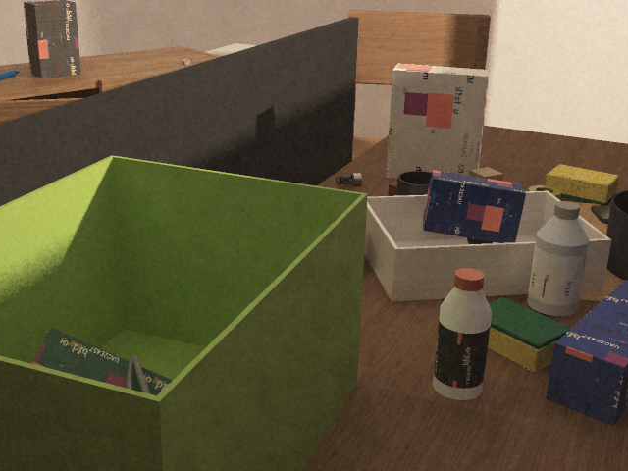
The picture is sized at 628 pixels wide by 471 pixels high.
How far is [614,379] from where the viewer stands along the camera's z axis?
0.828m

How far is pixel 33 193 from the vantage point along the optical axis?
0.798m

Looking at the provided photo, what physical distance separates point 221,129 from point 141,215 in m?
0.586

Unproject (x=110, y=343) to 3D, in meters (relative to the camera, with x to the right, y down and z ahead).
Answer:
(-0.239, 0.127, 0.963)

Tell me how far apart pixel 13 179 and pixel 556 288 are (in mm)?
699

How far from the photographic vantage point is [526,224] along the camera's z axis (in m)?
1.299

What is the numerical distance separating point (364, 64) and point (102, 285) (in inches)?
67.51

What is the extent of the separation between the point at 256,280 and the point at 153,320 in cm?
15.6

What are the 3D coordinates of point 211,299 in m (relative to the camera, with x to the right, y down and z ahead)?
(-0.116, 0.073, 0.934)

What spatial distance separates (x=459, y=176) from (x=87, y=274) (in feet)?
1.831

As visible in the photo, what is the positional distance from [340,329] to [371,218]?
388 millimetres

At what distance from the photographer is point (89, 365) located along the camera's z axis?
0.696m

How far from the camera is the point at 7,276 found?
78.1 cm

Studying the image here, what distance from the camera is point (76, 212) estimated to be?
0.867 metres

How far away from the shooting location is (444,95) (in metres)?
1.492

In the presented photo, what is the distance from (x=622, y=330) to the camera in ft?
2.916

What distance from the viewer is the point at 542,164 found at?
66.39 inches

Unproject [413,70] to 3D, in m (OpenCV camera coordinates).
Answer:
(0.181, -0.301, 1.497)
